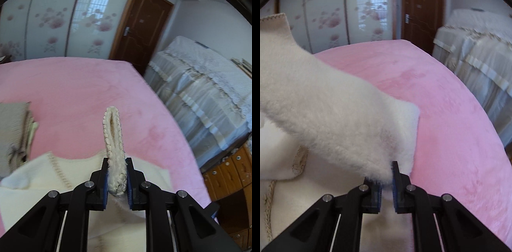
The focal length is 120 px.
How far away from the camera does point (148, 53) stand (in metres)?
2.27

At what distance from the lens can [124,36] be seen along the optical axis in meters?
1.86

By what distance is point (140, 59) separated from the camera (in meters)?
2.36

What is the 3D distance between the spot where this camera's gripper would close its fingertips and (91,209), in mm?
71

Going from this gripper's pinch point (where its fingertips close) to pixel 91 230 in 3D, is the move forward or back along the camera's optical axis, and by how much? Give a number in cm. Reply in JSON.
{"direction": "forward", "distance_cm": 9.5}

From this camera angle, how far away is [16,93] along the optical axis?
0.47 metres

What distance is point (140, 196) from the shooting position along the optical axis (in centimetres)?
6.7

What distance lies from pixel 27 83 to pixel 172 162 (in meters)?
0.96

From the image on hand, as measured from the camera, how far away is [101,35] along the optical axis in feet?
4.32

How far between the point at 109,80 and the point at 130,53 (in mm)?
1842

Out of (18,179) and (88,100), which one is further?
(88,100)

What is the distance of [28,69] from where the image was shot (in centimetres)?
67.0

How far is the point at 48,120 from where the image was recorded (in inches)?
17.10

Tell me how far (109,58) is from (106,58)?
0.200 ft

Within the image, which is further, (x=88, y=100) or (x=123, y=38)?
(x=123, y=38)

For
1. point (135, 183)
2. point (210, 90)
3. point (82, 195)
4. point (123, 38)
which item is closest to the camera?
point (82, 195)

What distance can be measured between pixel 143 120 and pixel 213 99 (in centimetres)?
72.8

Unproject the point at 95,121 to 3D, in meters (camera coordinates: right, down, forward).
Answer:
(-0.136, -0.022, 0.515)

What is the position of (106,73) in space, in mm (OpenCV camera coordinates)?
(-150, -425, 885)

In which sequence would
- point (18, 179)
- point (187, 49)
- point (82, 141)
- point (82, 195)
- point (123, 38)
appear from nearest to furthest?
point (82, 195) → point (18, 179) → point (82, 141) → point (187, 49) → point (123, 38)

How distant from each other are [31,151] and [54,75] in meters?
0.61

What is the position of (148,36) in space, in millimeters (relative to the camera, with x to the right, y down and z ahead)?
(528, -1849, 1944)

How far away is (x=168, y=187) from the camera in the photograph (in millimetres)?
389

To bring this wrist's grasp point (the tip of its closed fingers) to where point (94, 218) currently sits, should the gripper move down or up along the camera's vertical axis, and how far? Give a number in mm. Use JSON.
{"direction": "down", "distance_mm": 219}

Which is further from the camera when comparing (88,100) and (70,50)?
(70,50)

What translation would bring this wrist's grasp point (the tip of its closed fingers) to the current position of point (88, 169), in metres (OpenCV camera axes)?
(-0.106, 0.099, 0.225)

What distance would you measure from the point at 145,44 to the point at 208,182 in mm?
2582
